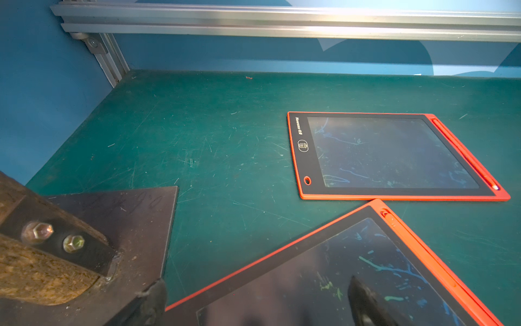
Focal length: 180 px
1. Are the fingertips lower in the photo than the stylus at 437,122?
Yes.
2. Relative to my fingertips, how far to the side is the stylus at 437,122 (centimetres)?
Looks like 25.7 centimetres to the right.
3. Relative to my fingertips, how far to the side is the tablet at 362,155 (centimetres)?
Looks like 12.8 centimetres to the right.
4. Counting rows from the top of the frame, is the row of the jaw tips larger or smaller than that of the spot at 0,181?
The row number is larger for the jaw tips.
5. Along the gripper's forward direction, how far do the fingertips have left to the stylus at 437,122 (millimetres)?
Still 203 millimetres.
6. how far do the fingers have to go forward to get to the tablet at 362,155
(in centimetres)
Around 14.7 centimetres to go.
